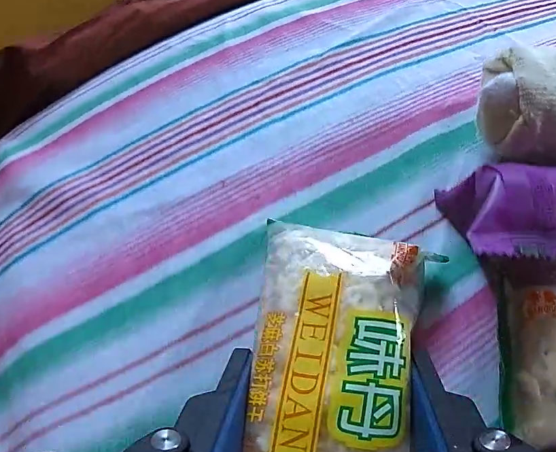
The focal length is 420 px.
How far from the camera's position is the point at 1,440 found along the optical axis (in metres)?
0.130

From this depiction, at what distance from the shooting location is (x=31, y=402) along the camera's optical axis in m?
0.134

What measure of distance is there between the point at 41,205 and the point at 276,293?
13.7cm

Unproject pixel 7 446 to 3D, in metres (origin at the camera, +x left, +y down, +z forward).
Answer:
(0.116, 0.087, 0.128)

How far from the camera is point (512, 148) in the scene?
0.447 feet

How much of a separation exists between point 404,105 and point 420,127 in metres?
0.017

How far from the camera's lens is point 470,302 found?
0.129 metres

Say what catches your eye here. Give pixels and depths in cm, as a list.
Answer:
- purple packet (547, 209): 10.1 cm
- striped bed (127, 216): 17.0 cm
- cracker pack (330, 406): 9.8 cm

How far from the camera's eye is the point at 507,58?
140 mm

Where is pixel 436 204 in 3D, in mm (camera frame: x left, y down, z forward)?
(-60, -9, 151)

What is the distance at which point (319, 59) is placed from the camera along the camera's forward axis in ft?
0.673

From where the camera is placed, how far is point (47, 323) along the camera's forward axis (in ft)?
0.492

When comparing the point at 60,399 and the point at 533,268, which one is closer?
the point at 533,268

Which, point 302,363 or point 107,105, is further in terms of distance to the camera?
point 107,105

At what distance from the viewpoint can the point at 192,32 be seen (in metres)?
0.244

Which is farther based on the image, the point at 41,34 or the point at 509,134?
the point at 41,34

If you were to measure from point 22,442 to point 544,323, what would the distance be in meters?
0.192

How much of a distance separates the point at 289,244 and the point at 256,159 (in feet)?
0.186
